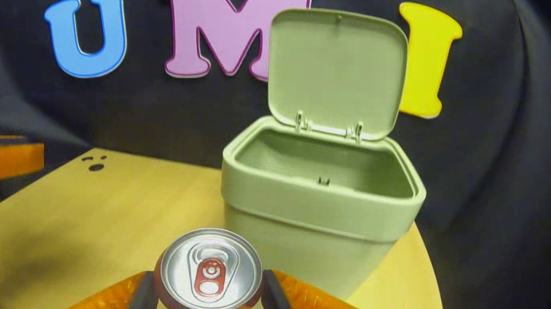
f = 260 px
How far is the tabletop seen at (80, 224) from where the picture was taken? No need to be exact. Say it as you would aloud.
forty-two centimetres
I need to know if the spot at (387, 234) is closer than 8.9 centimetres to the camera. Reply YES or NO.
NO
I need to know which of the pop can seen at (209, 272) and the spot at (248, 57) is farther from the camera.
the spot at (248, 57)
